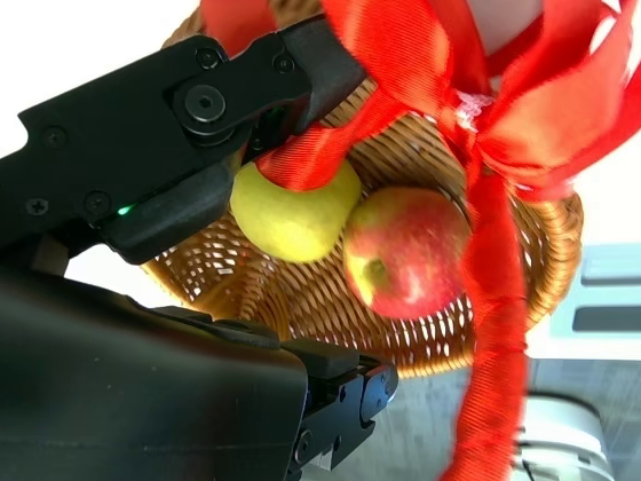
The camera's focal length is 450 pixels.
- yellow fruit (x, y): (290, 209)
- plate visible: No.
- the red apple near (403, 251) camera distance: 0.196m.
